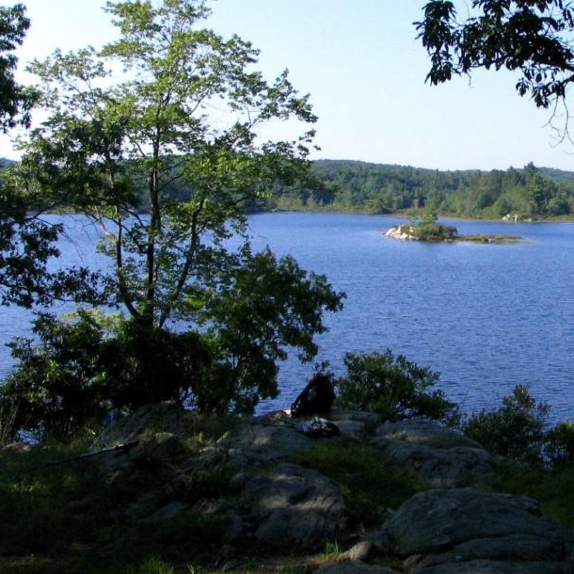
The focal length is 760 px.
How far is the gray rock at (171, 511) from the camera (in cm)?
621.7
